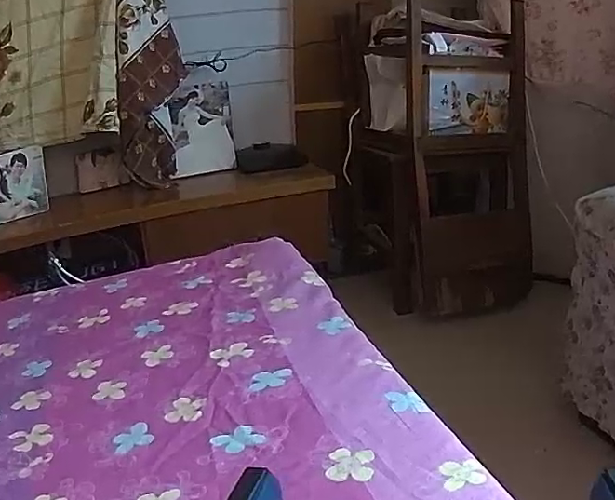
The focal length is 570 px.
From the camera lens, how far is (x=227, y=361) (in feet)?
1.84

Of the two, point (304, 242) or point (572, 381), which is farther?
point (304, 242)

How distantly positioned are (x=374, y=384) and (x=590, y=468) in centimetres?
68.5

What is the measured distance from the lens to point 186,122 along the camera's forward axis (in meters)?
1.75

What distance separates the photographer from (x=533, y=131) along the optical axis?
1.63m

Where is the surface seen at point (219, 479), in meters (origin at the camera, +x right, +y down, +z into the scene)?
(-0.070, 0.163, 0.390)

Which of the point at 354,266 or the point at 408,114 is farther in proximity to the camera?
the point at 354,266

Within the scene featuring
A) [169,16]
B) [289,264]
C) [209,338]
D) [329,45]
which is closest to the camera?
[209,338]

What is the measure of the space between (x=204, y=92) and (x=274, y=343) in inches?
53.03

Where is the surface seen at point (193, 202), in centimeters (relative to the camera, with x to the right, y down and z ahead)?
(-31.1, -13.2, 153.7)

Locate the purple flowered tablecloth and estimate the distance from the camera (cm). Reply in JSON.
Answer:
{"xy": [154, 400], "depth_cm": 50.1}

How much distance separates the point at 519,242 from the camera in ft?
5.14

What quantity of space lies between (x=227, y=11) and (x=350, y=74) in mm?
463

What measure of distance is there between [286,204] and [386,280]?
48.2 cm

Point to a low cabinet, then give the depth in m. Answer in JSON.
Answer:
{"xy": [140, 217], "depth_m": 1.503}

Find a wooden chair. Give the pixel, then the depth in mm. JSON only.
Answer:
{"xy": [452, 158], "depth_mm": 1550}

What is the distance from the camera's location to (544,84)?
1.60 m

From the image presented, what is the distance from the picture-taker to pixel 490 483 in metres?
0.35

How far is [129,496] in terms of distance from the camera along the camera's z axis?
379 millimetres

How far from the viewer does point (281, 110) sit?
1.85 metres
